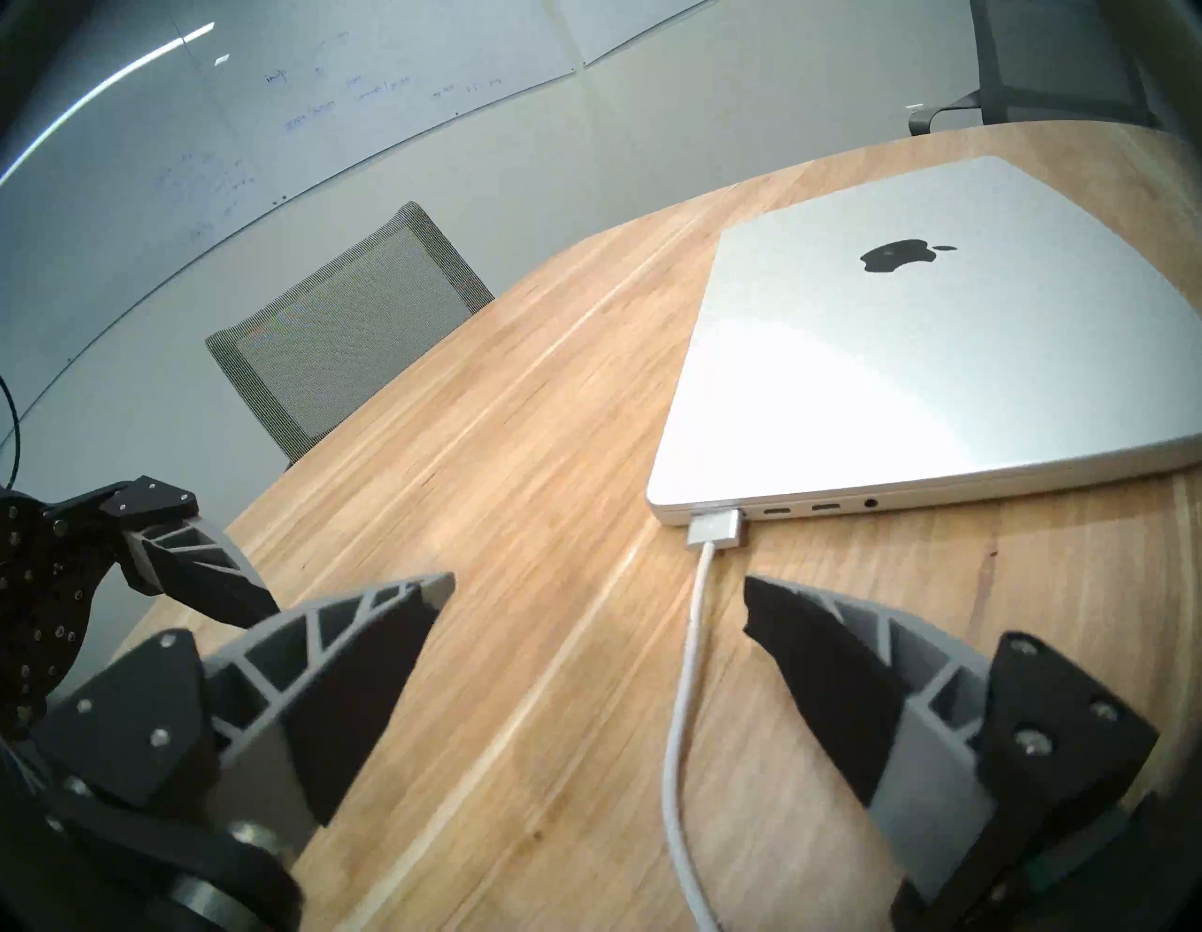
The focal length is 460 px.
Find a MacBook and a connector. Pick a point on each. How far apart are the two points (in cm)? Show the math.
MacBook: at (909, 363), depth ≈ 15.3 cm
Connector: at (716, 529), depth ≈ 14.2 cm
Gap across the image ≈ 9.4 cm
Depth gap = 15.3 − 14.2 = 1.1 cm
Distance = √(gap across the image² + depth gap²) = √(9.4² + 1.1²) = 9.5 cm
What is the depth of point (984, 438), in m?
0.117
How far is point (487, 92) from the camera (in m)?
1.824
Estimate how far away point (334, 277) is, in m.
0.743
